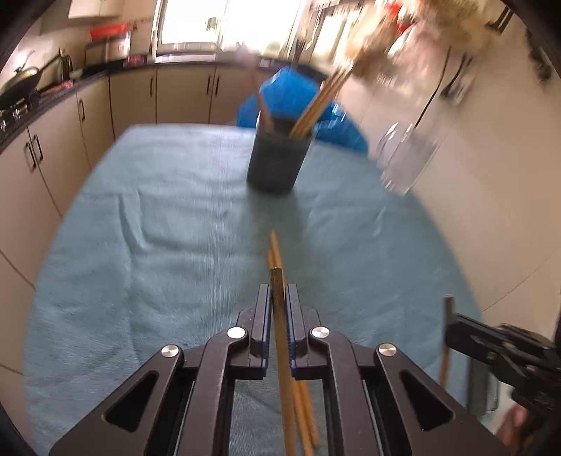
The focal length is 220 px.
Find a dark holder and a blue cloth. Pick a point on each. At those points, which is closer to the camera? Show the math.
Dark holder: pixel (277, 155), depth ≈ 26.0 cm
Blue cloth: pixel (156, 257), depth ≈ 20.2 cm
Depths: 20.2 < 26.0
Answer: blue cloth
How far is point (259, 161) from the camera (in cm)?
27.7
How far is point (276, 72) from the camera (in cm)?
101.6
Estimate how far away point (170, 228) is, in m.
0.230
